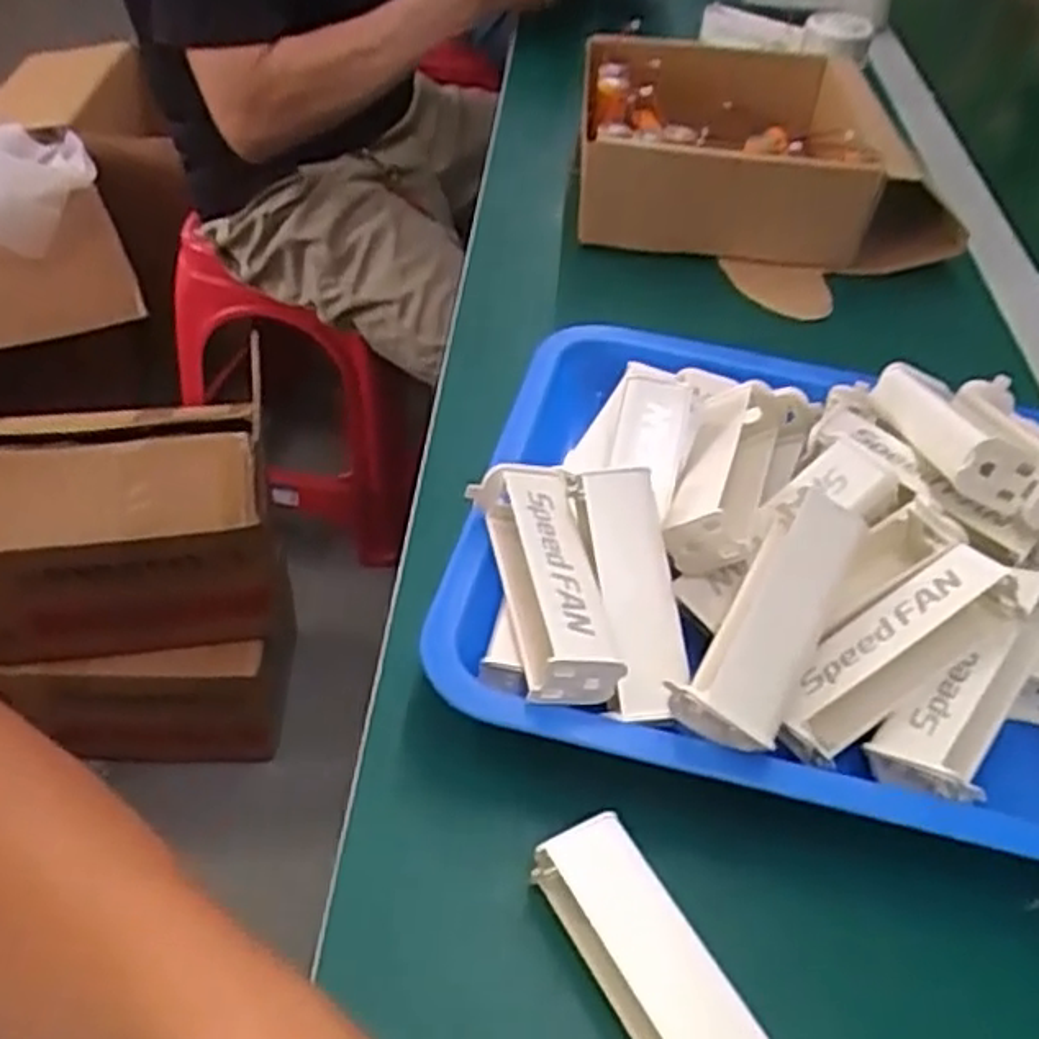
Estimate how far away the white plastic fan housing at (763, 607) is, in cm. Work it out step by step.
Opposite edges: (854, 512), (705, 738)
True size ≈ 10.3 cm
Size in pixels = √((854 - 705)² + (738 - 512)²) = 271 px
Focal length ≈ 990 px
Depth = focal length · true size / size in pixels = 990 · 10.3 / 271 = 37.6 cm
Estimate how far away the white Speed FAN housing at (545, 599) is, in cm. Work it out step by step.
Opposite edges: (510, 464), (584, 706)
True size ≈ 10.1 cm
Size in pixels = √((584 - 510)² + (706 - 464)²) = 253 px
Depth = focal length · true size / size in pixels = 990 · 10.1 / 253 = 39.5 cm
